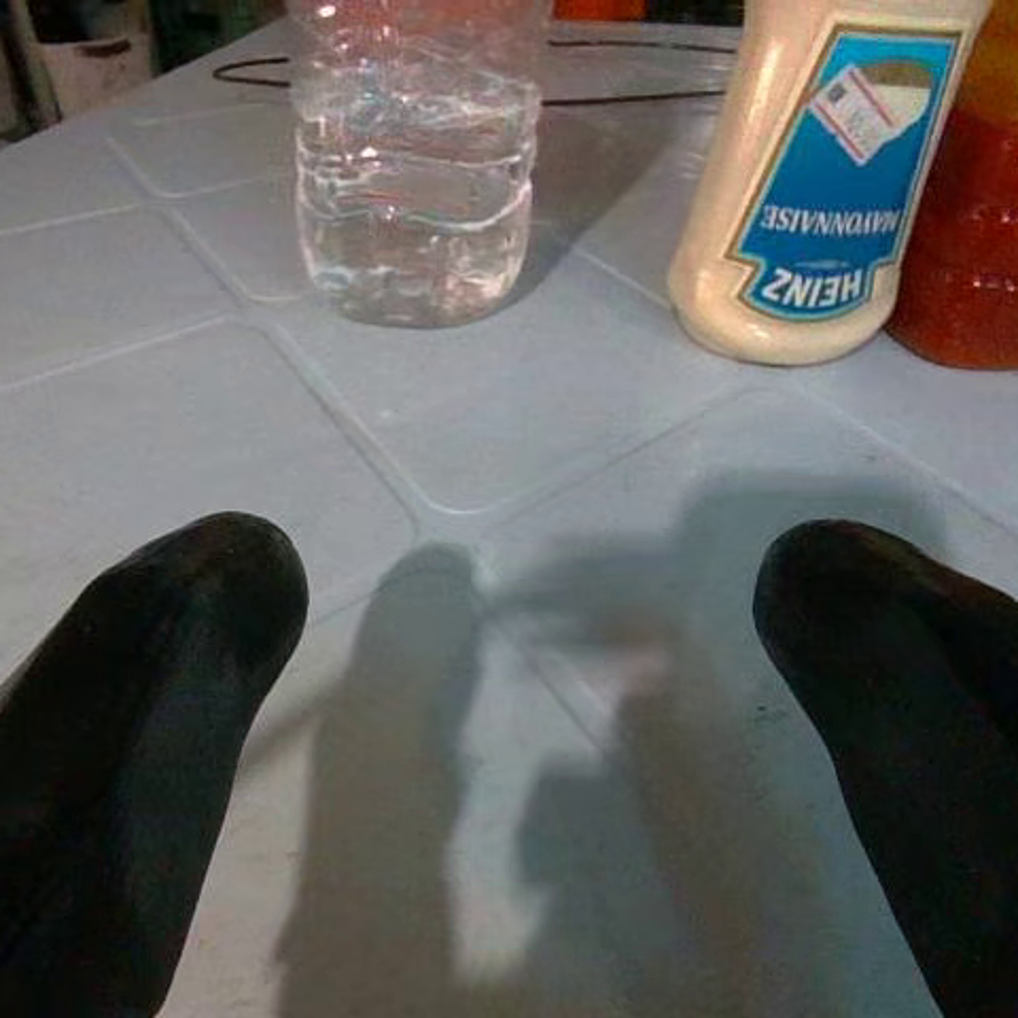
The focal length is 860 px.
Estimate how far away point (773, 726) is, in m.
0.136
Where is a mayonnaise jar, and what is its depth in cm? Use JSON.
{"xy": [830, 181], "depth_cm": 19.3}
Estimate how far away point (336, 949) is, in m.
0.108
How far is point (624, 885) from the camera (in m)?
0.116
